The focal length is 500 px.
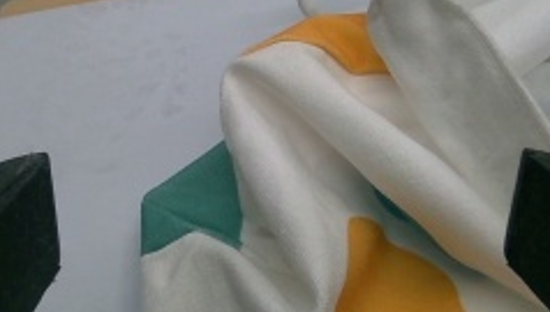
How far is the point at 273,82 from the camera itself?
0.20 m

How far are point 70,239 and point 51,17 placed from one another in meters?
0.24

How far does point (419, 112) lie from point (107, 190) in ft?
0.49

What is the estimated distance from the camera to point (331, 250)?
0.16 metres

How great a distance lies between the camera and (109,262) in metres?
0.21

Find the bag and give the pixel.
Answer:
[384,213]

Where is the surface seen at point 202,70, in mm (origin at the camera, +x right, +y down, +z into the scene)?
(-48, -56, 322)

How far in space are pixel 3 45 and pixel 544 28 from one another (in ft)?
1.14

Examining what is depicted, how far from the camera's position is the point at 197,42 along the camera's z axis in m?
0.35

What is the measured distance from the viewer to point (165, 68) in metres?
0.32

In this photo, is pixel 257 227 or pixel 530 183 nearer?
pixel 530 183

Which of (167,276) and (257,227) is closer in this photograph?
(167,276)

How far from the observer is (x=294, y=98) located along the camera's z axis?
19.2 centimetres

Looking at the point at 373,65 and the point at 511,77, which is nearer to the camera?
the point at 511,77

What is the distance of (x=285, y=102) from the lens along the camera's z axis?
19.6cm

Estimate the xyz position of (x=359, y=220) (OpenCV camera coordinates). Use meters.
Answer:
(0.030, 0.023, 0.186)

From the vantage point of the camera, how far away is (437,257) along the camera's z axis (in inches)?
7.79

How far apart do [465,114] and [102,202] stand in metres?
0.16
